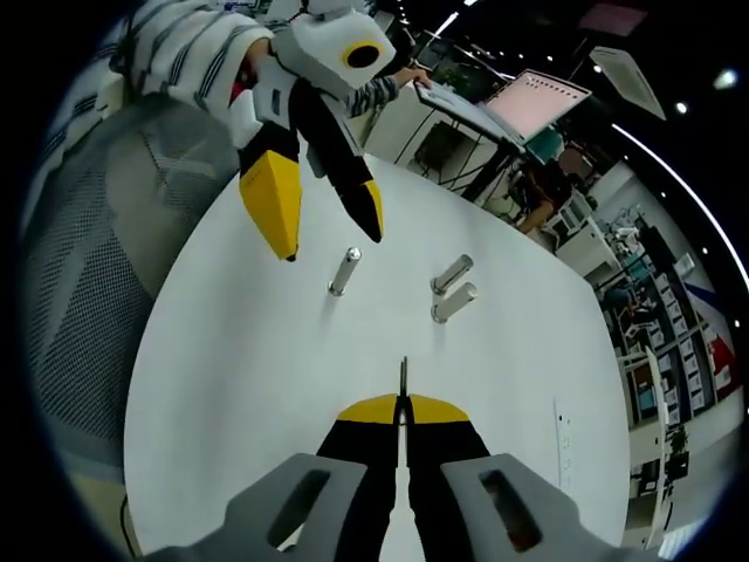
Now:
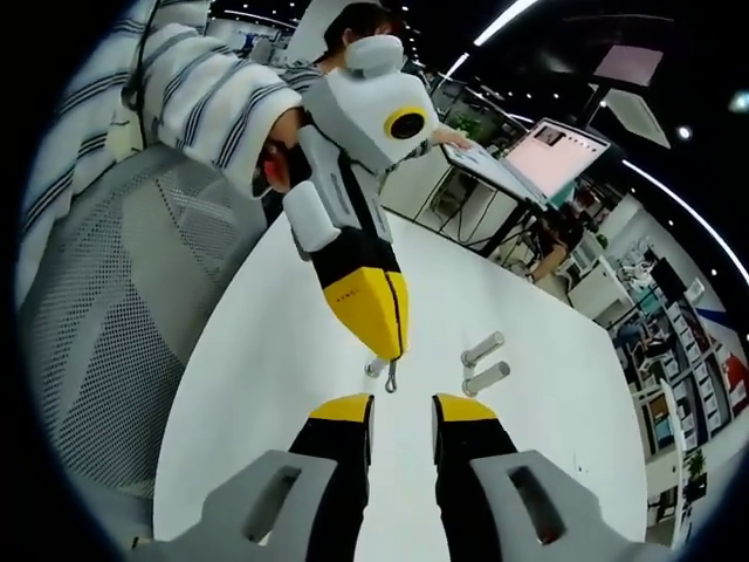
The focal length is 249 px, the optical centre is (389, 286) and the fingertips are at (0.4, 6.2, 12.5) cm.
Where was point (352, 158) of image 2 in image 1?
[316, 87]
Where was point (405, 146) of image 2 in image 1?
[363, 75]
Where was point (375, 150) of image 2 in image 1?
[334, 78]
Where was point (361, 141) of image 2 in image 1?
[319, 70]
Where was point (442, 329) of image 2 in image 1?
[411, 255]
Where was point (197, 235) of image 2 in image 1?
[181, 192]
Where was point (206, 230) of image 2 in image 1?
[188, 185]
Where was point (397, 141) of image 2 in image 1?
[354, 69]
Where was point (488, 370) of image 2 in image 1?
[456, 293]
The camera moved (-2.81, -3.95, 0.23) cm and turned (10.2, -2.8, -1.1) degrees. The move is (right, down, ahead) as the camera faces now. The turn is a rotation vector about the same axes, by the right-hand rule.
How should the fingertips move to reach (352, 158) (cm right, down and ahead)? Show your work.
In image 1: (316, 87)
Lens distortion: too large to triangulate
Depth by eye ≈ 14.6 cm
Right of the camera ≈ -2.4 cm
Down from the camera ≈ -8.4 cm
From the fingertips = (right, down, depth) - fingertips = (-2.4, -8.4, 14.6) - (0.4, 6.2, 12.5) = (-2.8, -14.6, 2.1) cm
Between the fingers? no
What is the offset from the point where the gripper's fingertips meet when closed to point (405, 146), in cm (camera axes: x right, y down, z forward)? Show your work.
In image 1: (363, 75)
Lens distortion: too large to triangulate
Depth by eye ≈ 14.8 cm
Right of the camera ≈ 1.0 cm
Down from the camera ≈ -9.4 cm
From the fingertips = (right, down, depth) - fingertips = (1.0, -9.4, 14.8) - (0.4, 6.2, 12.5) = (0.6, -15.6, 2.3) cm
Between the fingers? no
